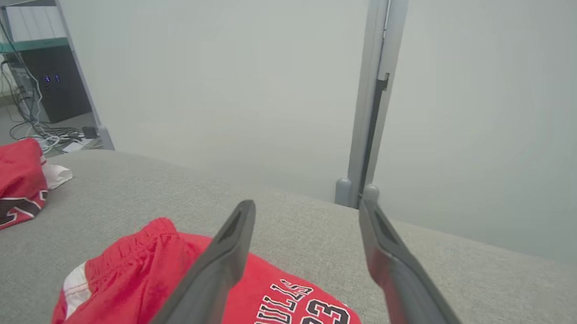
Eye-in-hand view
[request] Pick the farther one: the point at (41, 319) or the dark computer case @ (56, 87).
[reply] the dark computer case @ (56, 87)
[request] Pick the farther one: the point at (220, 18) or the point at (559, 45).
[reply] the point at (220, 18)
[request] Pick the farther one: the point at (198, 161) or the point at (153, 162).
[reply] the point at (198, 161)
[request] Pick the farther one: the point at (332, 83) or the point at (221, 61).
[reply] the point at (221, 61)
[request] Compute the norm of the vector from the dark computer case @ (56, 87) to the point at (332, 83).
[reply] approx. 185.5 cm
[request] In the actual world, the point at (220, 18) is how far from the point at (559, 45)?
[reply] approx. 67.0 cm
